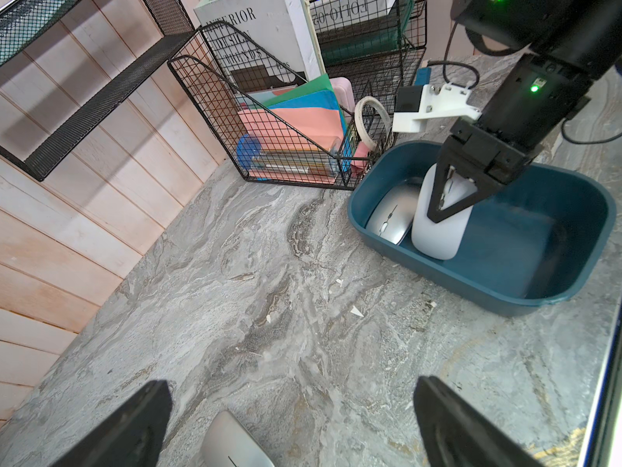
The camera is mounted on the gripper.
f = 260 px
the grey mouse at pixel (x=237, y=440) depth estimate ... 0.295m
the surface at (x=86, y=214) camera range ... 0.483m
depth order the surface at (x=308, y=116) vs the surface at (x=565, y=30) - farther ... the surface at (x=308, y=116)
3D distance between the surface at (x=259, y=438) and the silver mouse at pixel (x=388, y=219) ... 0.313m
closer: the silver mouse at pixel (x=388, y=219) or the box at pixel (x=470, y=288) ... the box
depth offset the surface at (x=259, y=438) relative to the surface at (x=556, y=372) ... 0.041m
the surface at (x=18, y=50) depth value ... 0.282m
